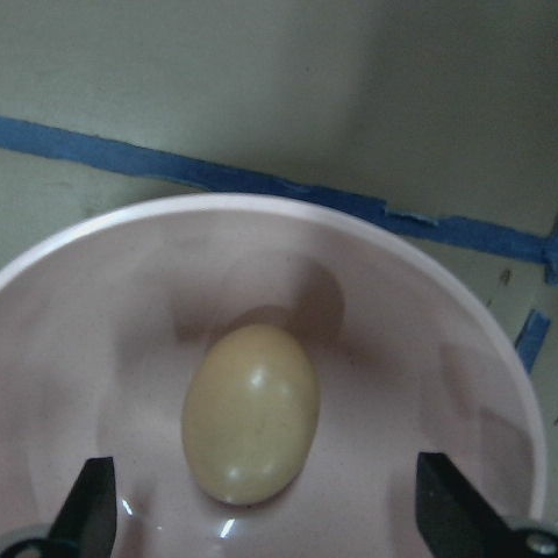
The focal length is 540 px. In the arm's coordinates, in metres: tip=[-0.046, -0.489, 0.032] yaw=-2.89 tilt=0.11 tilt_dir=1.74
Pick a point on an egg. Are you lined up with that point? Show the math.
Egg: pixel (252, 403)
Going straight down, the gripper lands at: (262, 474)
Error right in the image ≈ -0.003 m
Error up in the image ≈ 0.021 m
Image right, in the arm's axes = (cos(yaw), sin(yaw)) = (cos(-2.89), sin(-2.89)) = (-0.969, -0.249)
Image up, in the arm's axes = (-sin(yaw), cos(yaw)) = (0.249, -0.969)
Move = error right × image right + error up × image up = -0.003 × (-0.969, -0.249) + 0.021 × (0.249, -0.969) = (0.008, -0.020) m
Goal = tip + move = (-0.046, -0.489) + (0.008, -0.020) = (-0.038, -0.509) m
Distance to move = √(0.008² + (-0.020)²) = 0.022 m
Lined up (within 0.02 m)? 0.022 ≥ 0.02, so no
